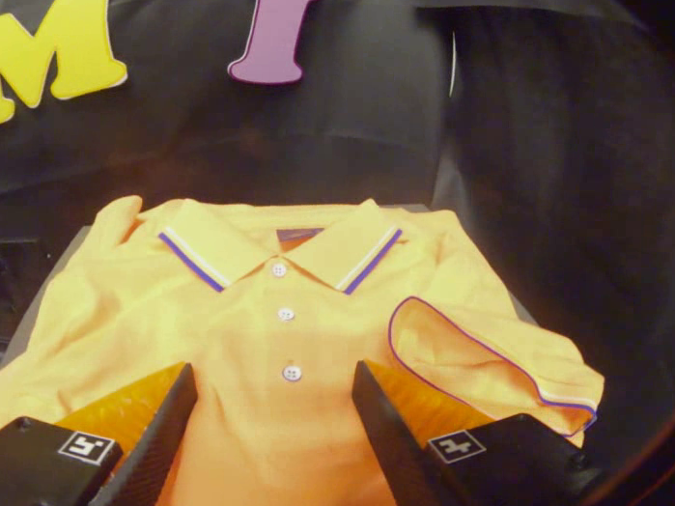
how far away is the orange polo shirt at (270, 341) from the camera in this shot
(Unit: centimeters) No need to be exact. Approximately 15cm.
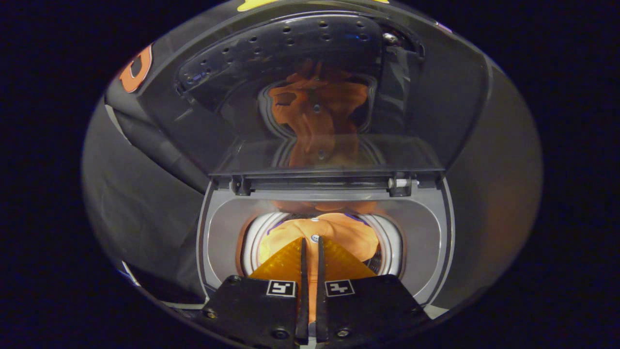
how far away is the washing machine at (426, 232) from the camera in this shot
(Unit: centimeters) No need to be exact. Approximately 15cm.
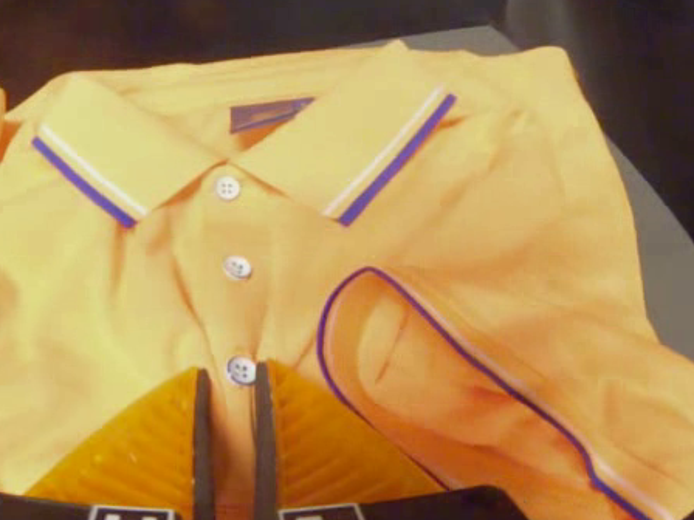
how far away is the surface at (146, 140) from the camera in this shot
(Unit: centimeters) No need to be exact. Approximately 19cm.
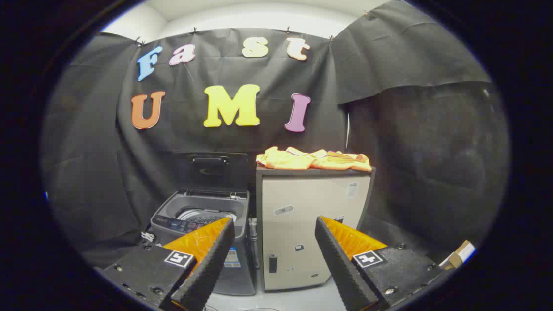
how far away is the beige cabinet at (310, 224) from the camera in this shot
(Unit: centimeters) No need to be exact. Approximately 46cm.
